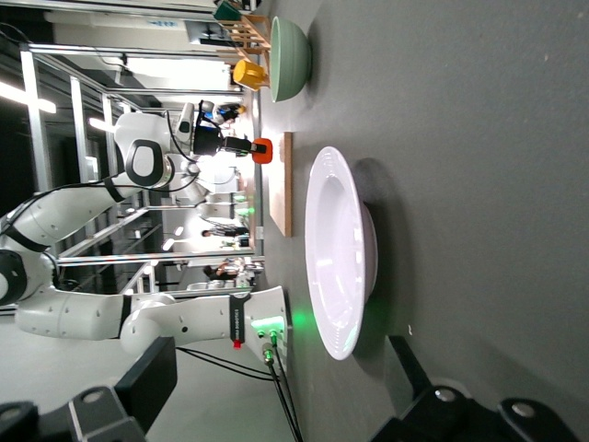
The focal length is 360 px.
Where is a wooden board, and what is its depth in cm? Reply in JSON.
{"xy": [281, 166], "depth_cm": 85.9}
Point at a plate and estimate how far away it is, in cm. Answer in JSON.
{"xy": [340, 238], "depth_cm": 41.9}
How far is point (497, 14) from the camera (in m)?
0.18
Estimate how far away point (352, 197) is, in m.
0.30
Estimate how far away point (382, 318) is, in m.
0.33
